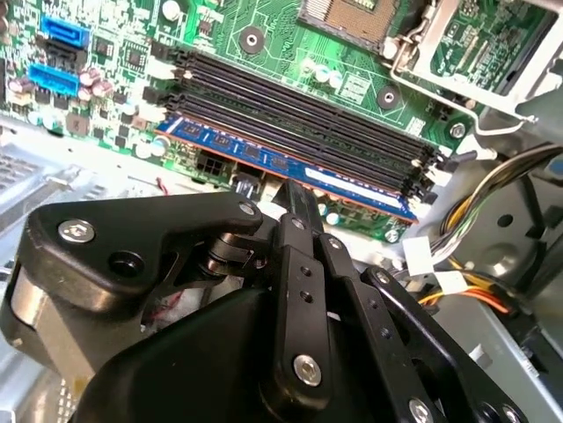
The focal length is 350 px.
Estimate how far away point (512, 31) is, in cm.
16.4
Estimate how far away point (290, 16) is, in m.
0.162
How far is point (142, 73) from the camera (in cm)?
17.4
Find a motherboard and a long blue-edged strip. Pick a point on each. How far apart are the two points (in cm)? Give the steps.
Motherboard: pixel (235, 94), depth ≈ 17.4 cm
Long blue-edged strip: pixel (241, 150), depth ≈ 16.9 cm
Difference in the image plane ≈ 2.9 cm
Depth difference = 17.4 - 16.9 = 0.5 cm
Distance = √(difference in the image plane² + depth difference²) = √(2.9² + 0.5²) = 2.9 cm
